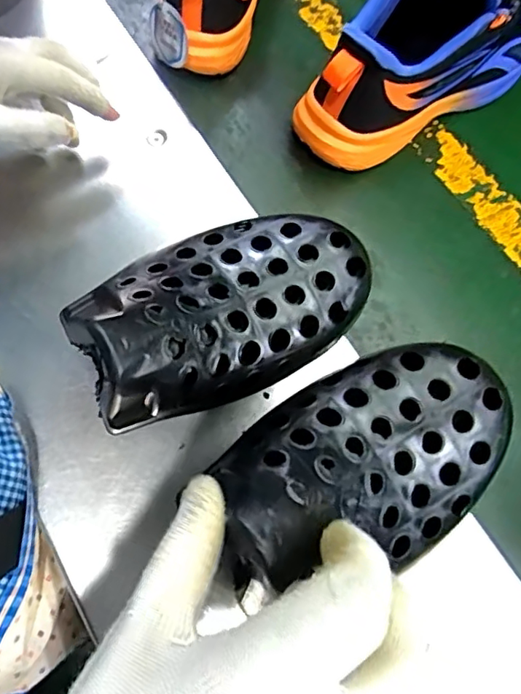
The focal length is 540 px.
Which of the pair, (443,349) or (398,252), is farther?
(398,252)

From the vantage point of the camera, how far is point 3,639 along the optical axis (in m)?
0.31

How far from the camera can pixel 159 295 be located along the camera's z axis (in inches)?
9.00

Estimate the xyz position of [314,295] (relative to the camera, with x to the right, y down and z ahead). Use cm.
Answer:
(2.2, -2.5, 25.4)

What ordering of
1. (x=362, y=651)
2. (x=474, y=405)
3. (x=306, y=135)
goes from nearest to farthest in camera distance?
(x=362, y=651)
(x=474, y=405)
(x=306, y=135)

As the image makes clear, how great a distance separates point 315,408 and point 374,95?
25.8 cm

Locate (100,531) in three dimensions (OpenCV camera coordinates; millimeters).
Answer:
(-102, 114, 337)

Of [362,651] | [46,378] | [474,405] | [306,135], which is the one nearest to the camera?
[362,651]

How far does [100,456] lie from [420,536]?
19.4 centimetres

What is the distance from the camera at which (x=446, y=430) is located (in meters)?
0.25

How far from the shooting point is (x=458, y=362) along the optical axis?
0.26 m

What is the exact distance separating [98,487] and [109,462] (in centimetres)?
1.7

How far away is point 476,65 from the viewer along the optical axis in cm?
42.7

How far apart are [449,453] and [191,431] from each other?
6.56 inches

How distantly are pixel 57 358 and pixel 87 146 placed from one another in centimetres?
18.6

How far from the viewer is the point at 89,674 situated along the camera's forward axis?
167mm

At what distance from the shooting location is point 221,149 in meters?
0.44

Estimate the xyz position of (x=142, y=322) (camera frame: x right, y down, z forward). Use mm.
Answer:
(-48, -10, 212)

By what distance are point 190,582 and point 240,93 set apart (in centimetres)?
40.9

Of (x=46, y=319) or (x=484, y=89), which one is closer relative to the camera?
(x=46, y=319)

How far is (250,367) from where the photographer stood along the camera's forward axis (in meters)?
0.24

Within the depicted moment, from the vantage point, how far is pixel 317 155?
0.44 meters

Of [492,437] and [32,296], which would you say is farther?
[32,296]
